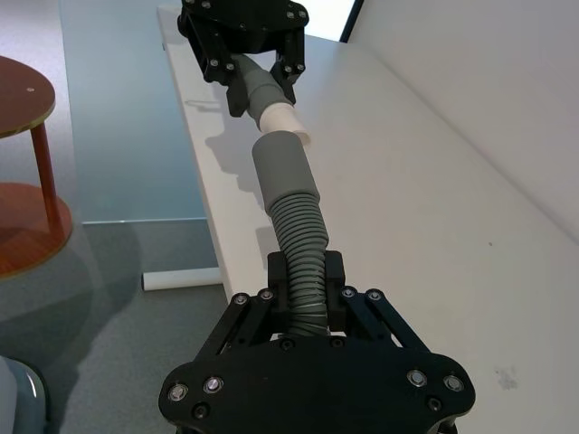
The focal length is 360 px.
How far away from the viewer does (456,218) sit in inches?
17.27

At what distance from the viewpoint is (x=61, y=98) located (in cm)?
161.8

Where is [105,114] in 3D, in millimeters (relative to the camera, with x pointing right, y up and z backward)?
(-494, 271, -939)

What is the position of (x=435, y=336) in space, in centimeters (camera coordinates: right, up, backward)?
(12.3, -10.3, -30.1)

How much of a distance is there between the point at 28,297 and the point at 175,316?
41.0 cm

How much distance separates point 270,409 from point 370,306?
0.213 feet

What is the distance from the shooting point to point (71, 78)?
0.84m

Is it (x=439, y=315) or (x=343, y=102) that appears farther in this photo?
(x=343, y=102)

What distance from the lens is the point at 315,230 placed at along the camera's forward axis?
174mm

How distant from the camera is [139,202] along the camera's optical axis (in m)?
1.22

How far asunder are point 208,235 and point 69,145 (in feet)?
2.35

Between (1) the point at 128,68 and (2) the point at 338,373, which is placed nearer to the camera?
(2) the point at 338,373

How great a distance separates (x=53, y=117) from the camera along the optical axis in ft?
5.00

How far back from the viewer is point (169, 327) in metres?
1.04

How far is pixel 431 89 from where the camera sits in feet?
2.35

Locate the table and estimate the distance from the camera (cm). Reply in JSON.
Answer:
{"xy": [425, 208], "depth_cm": 43.8}

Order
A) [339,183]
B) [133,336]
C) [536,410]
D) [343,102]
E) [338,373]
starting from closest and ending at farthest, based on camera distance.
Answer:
[338,373] → [536,410] → [339,183] → [343,102] → [133,336]

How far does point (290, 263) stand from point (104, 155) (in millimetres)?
1041
